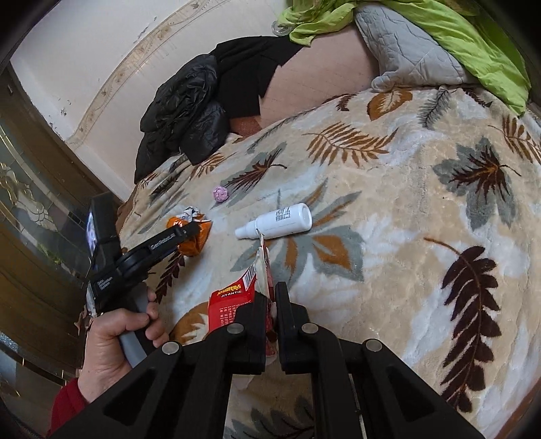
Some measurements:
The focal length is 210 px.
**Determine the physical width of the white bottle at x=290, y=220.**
Close to 2.8 cm.

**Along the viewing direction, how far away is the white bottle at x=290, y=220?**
21.3 cm or so.

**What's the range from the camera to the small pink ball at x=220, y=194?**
Looks like 34.3 cm.

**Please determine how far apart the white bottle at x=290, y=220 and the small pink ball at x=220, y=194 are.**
Estimated: 17.4 cm.

